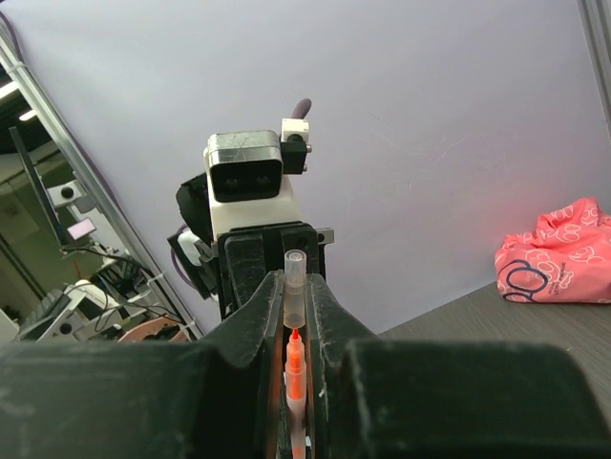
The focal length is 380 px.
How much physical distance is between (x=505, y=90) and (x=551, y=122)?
12.4cm

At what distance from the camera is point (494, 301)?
74.4 centimetres

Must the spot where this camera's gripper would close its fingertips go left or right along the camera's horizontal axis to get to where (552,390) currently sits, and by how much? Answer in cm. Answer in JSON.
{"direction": "right", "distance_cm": 2.3}

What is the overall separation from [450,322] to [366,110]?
18.06 inches

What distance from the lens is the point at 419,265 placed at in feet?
2.804

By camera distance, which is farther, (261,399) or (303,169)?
(303,169)

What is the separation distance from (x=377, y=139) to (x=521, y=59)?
0.318 meters

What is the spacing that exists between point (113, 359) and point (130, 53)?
822 mm

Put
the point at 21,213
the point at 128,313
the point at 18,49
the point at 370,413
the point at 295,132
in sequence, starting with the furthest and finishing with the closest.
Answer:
the point at 21,213
the point at 128,313
the point at 18,49
the point at 295,132
the point at 370,413

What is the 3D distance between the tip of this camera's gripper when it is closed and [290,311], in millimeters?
14

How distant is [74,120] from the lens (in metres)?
0.741

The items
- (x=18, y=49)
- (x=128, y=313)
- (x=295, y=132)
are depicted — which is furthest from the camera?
(x=128, y=313)

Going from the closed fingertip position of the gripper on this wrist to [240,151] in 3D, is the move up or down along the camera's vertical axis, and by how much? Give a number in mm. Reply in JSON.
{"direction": "up", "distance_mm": 64}

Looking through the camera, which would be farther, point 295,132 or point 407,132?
point 407,132

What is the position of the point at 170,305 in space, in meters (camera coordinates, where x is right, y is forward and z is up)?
(-0.289, 0.833, -0.159)

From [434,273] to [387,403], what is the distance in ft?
2.905

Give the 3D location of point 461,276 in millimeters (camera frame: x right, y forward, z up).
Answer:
(373, 864, -99)

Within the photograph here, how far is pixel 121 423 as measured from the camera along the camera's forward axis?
0.030 meters

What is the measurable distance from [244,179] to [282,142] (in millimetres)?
32

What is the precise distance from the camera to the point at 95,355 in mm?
33

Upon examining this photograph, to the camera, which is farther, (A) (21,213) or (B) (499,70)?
(A) (21,213)

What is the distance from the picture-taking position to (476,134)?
773 mm

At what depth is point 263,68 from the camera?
724 mm

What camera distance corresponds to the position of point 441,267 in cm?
85.7

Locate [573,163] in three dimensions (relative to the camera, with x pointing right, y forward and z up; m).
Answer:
(0.585, 0.795, 0.152)

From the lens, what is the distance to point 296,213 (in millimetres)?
250

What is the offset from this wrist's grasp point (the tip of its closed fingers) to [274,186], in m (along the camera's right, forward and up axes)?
(-0.014, 0.086, 0.047)
